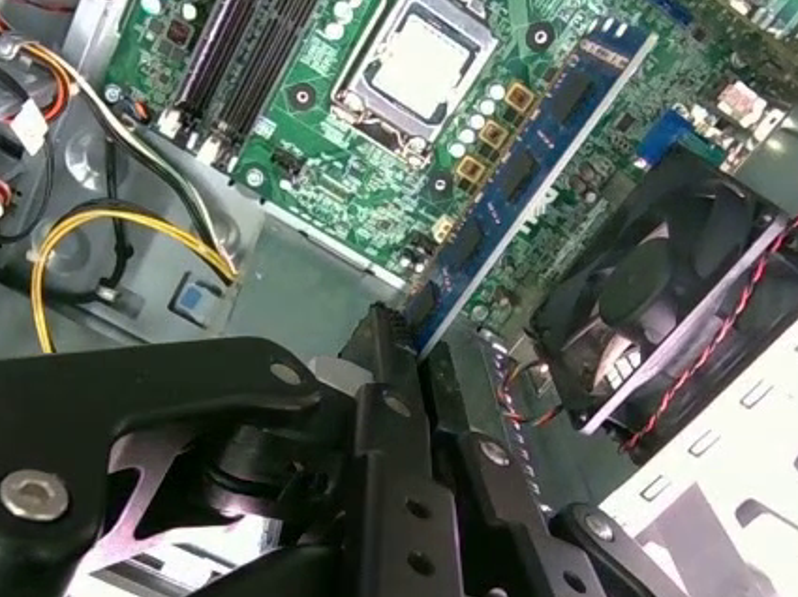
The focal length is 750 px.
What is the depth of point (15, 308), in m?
0.38
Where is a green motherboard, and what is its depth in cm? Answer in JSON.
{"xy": [380, 196], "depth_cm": 35.4}
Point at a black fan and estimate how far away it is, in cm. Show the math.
Pixel: (628, 310)
Edge pixels: (564, 404), (767, 201)
Apparent size = √((767 − 564)² + (404 − 201)²) = 287 px
Actual size ≈ 9.4 cm
Distance = focal length × actual size / apparent size = 750 × 9.4 / 287 = 24.6 cm
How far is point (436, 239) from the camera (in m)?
0.36
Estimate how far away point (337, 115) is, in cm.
33.1
